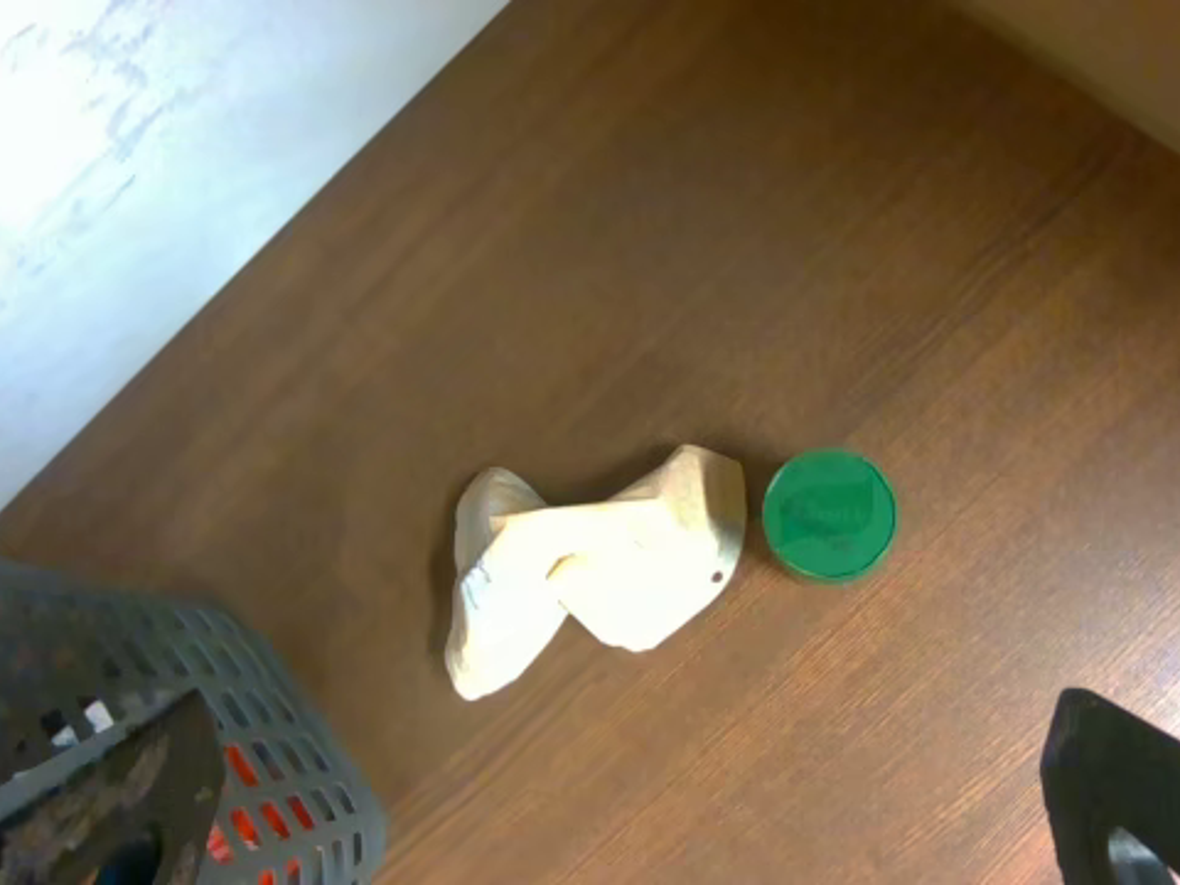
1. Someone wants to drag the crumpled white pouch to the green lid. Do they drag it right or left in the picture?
right
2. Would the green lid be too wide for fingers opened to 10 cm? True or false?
False.
